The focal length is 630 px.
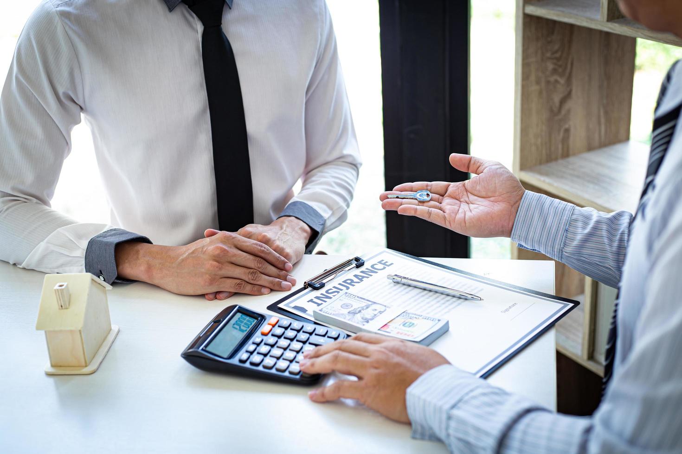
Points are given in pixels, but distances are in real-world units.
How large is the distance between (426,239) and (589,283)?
75 cm

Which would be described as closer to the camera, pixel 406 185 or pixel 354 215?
pixel 406 185

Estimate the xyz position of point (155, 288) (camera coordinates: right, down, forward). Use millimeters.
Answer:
(-354, 118, 1208)

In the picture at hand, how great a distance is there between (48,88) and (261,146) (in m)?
0.47

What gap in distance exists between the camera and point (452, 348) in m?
0.95

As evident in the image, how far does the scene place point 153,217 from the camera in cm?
147

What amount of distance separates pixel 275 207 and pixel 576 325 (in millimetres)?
1093

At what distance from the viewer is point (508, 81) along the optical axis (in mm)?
2283

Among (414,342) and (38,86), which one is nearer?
(414,342)

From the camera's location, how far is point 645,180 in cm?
84

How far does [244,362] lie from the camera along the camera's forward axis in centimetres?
93

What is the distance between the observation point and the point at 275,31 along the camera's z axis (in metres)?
1.47

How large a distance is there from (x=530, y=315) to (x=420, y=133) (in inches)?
53.0

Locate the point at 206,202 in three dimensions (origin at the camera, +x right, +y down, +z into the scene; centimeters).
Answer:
(-31, -6, 147)

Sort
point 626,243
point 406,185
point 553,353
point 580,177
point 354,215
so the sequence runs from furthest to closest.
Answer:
point 354,215
point 580,177
point 406,185
point 626,243
point 553,353

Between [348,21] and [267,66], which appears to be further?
[348,21]

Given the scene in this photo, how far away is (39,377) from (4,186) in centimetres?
51

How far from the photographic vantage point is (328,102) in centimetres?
161

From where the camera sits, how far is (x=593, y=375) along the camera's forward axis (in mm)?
2090

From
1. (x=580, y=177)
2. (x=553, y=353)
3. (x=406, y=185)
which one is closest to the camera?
(x=553, y=353)

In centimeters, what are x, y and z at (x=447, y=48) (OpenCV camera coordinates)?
(36, -61, 215)

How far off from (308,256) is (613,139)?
126 cm

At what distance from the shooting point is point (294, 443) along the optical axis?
0.80 m
